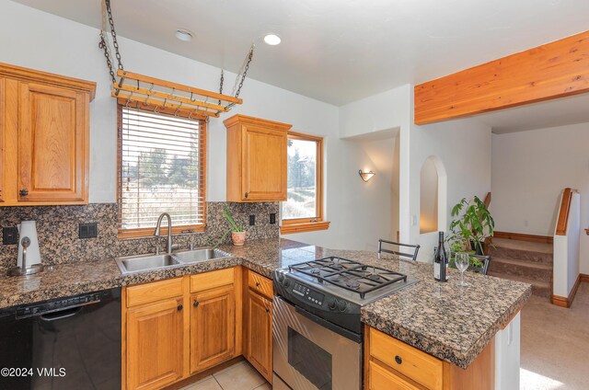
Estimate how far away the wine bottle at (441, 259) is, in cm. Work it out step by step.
Opposite edges: (441, 231), (440, 281)
Real size ≈ 30.1 cm
Apparent size = sqrt((441 - 440)^2 + (281 - 231)^2) = 50 px
Focal length ≈ 280 px
Depth = focal length * real size / apparent size = 280 * 30.1 / 50 = 168.6 cm
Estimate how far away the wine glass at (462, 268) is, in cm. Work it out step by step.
Opposite edges: (461, 252), (461, 286)
Real size ≈ 19.4 cm
Apparent size = 286 - 252 = 34 px
Depth = focal length * real size / apparent size = 280 * 19.4 / 34 = 159.8 cm
